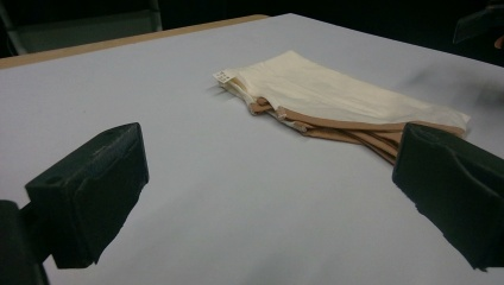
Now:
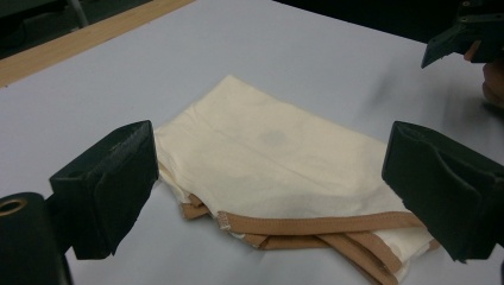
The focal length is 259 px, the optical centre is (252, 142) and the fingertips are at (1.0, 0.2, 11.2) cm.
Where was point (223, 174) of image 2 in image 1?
[282, 94]
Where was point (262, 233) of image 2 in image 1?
[309, 122]
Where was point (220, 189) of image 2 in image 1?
[280, 98]
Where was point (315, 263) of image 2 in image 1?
[349, 150]
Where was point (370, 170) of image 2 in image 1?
[400, 109]
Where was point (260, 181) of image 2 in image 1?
[311, 101]
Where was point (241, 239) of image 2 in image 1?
[293, 125]
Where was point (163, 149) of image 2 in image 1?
[240, 75]
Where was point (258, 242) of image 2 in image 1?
[305, 127]
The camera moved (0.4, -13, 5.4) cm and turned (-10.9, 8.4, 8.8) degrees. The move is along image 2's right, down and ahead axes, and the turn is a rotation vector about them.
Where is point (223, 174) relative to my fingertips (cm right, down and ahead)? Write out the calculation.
Match in image 1: (282, 94)
Lens distortion: small
Without the rotation = (282, 94) rotated by (10.9, -8.4, -8.8) degrees = (233, 40)
Shift in y = 40 - 174 = -134 px
Pixels from centre = 40 - 142 = -102 px
Depth = (focal length * move down - pixels from centre * move ahead) / shift = (259 * (-13) - (-102) * 5.4) / (-134) = (-3367 - (-550.8)) / (-134) = -2816.2 / (-134) = 21.0 cm
Right of the camera = (x - centre x) * depth / focal length = (223 - 252) * 21.0 / 259 = -2.4 cm
Down from the camera = (y - centre y) * depth / focal length = (174 - 142) * 21.0 / 259 = 2.6 cm
Offset = (right, down, depth) - fingertips = (-2.4, 2.6, 21.0) - (1.0, 0.2, 11.2) = (-3.4, 2.4, 9.8) cm
Is that point where the fingertips would close? no
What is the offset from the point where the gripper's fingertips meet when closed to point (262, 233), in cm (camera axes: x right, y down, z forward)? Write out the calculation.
Match in image 1: (309, 122)
Lens distortion: small
Without the rotation = (309, 122) rotated by (10.9, -8.4, -8.8) degrees = (264, 66)
Shift in y = 66 - 233 = -167 px
Pixels from centre = 66 - 142 = -76 px
Depth = (focal length * move down - pixels from centre * move ahead) / shift = (259 * (-13) - (-76) * 5.4) / (-167) = (-3367 - (-410.4)) / (-167) = -2956.6 / (-167) = 17.7 cm
Right of the camera = (x - centre x) * depth / focal length = (262 - 252) * 17.7 / 259 = 0.7 cm
Down from the camera = (y - centre y) * depth / focal length = (233 - 142) * 17.7 / 259 = 6.2 cm
Offset = (right, down, depth) - fingertips = (0.7, 6.2, 17.7) - (1.0, 0.2, 11.2) = (-0.3, 6.0, 6.5) cm
Is that point where the fingertips would close? no
